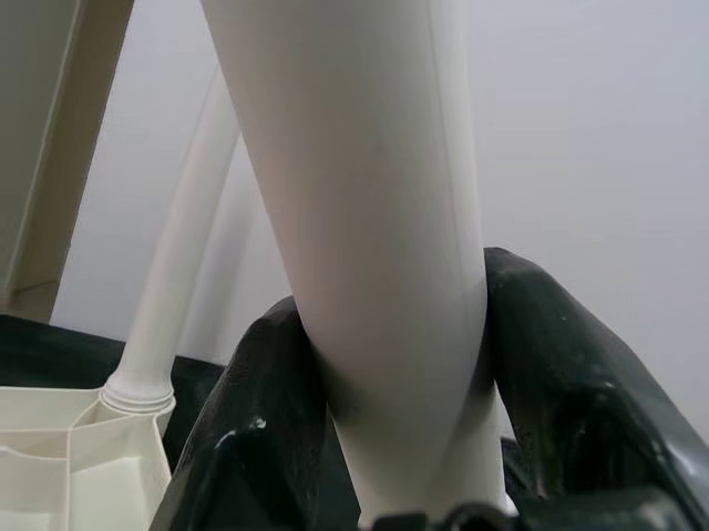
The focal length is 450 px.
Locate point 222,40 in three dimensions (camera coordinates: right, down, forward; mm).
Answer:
(-18, -31, 61)

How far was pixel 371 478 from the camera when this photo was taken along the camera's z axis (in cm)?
8.7

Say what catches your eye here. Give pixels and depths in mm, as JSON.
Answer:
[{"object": "white leg", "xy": [355, 221], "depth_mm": 63}]

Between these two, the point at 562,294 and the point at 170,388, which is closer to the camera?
the point at 562,294

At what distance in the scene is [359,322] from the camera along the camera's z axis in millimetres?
69

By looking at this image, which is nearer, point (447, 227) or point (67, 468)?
point (447, 227)

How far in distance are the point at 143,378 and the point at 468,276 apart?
16.72 inches

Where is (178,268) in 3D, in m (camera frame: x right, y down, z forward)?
(-0.166, 0.005, 0.417)

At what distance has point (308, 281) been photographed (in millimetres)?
69

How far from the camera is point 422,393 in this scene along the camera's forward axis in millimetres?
74

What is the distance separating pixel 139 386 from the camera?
0.414m

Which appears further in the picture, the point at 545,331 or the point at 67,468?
the point at 67,468

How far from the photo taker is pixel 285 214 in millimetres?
66

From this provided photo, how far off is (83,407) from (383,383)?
395mm

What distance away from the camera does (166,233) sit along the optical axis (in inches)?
16.20

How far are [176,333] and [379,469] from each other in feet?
1.295

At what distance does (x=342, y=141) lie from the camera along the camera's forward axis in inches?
2.37
